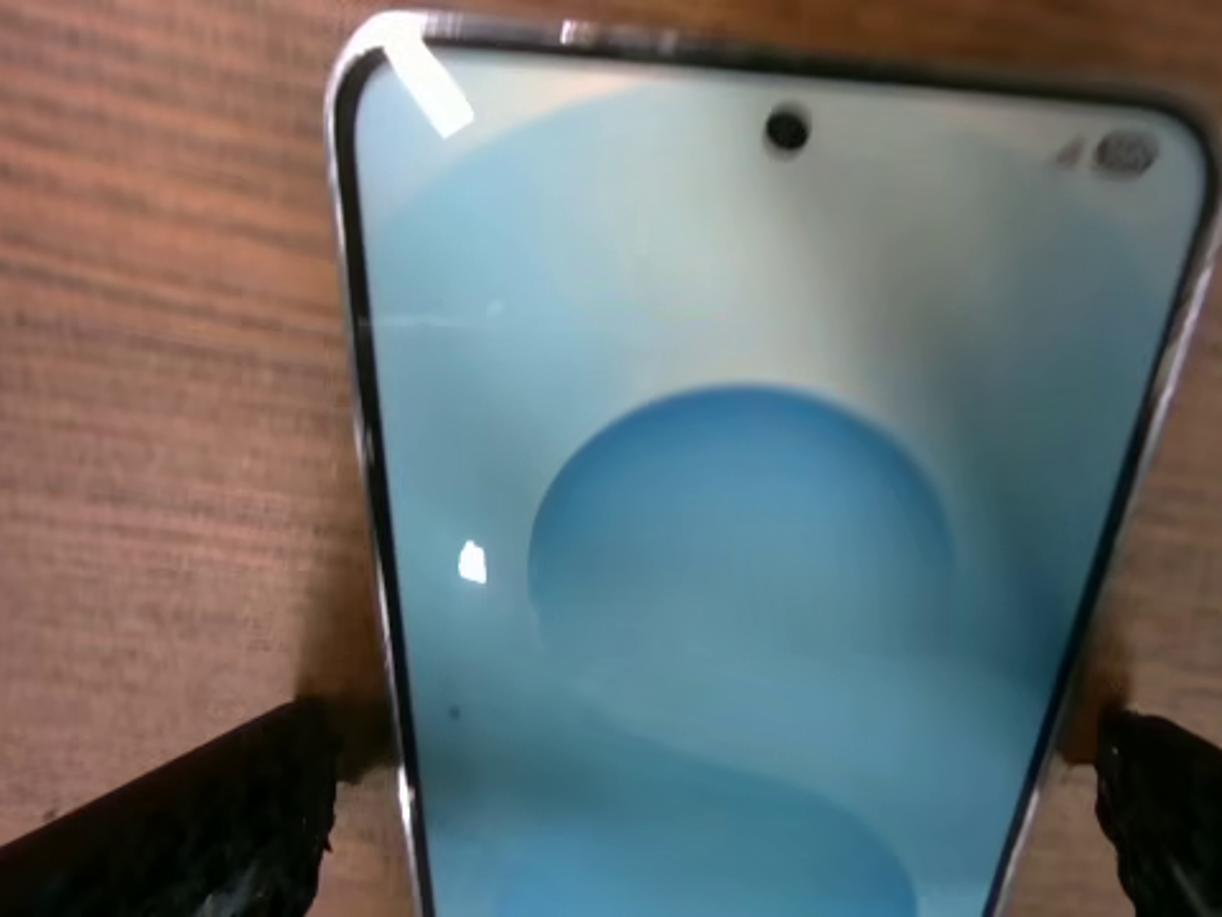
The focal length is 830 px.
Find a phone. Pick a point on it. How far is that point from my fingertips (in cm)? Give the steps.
Where the fingertips would meet: at (724, 753), depth ~ 9.5 cm
Phone: at (772, 294), depth ~ 7.5 cm
Forward = object depth - fingertip depth = 7.5 - 9.5 = -2.0 cm
Right of the fingertips ~ 0.5 cm
Down from the fingertips ~ -4.9 cm
Distance = sqrt(forward**2 + right**2 + down**2) = sqrt((-2.0)**2 + 0.5**2 + (-4.9)**2) = 5.3 cm
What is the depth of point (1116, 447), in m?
0.08
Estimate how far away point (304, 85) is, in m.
0.07
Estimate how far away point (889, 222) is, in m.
0.07
